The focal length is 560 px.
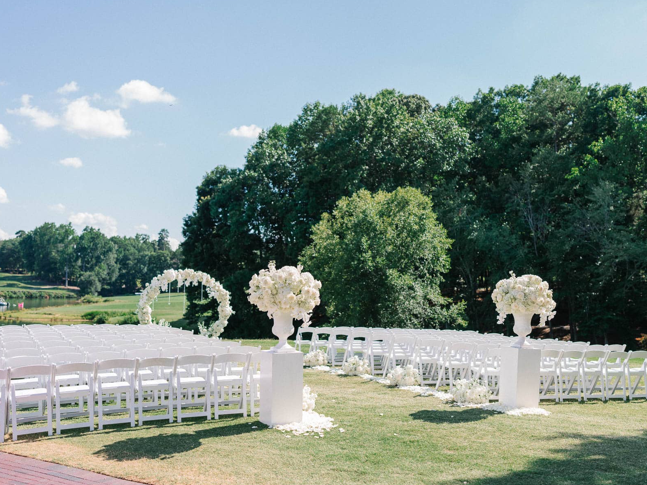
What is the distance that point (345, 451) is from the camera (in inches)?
233

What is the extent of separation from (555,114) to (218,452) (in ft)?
91.8

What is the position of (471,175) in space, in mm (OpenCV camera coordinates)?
(8275, -3727, 30950)

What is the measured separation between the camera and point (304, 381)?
1057 cm

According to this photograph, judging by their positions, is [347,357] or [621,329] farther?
[621,329]

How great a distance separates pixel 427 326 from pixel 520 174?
1032 centimetres

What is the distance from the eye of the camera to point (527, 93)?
30685mm

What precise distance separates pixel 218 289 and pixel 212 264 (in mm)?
18666

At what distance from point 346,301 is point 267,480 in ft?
56.3

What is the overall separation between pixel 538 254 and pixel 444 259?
6.37 meters

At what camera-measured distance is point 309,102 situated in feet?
101

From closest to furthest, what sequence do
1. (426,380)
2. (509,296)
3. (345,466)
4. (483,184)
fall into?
(345,466) → (509,296) → (426,380) → (483,184)

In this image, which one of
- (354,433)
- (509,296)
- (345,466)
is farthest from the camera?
(509,296)

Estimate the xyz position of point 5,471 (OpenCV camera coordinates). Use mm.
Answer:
(-2917, 2107, 5149)

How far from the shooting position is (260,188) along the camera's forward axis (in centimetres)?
2946

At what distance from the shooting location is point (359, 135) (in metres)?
27.6

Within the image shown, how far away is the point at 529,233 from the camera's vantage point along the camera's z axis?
27.8m

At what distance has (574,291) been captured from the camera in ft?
86.2

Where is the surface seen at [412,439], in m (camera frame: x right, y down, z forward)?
(1.02, 2.28, 6.39)

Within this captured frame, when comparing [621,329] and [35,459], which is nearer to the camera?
[35,459]

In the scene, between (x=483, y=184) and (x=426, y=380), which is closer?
(x=426, y=380)

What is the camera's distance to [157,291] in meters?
16.0

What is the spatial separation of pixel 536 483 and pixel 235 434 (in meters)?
3.41
